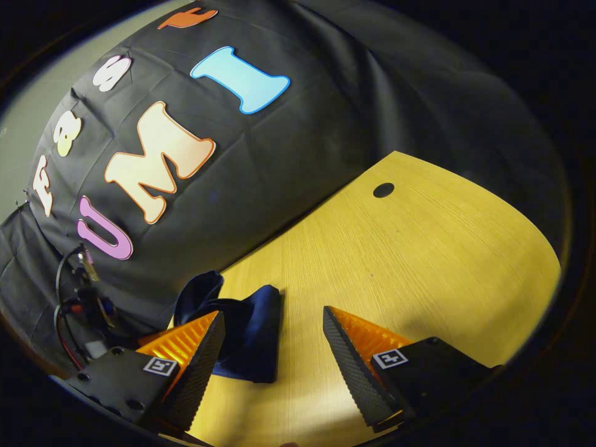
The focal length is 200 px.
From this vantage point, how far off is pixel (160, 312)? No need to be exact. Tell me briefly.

I'd say 76 centimeters.

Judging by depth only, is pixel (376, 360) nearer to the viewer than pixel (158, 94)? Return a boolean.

True

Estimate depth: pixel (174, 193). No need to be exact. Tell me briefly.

Its depth is about 53 centimeters.

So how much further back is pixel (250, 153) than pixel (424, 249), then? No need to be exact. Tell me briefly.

Estimated 22 centimeters.

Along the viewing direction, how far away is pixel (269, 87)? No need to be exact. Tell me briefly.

Roughly 44 centimeters.

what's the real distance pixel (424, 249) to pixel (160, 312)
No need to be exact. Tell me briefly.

115 centimeters

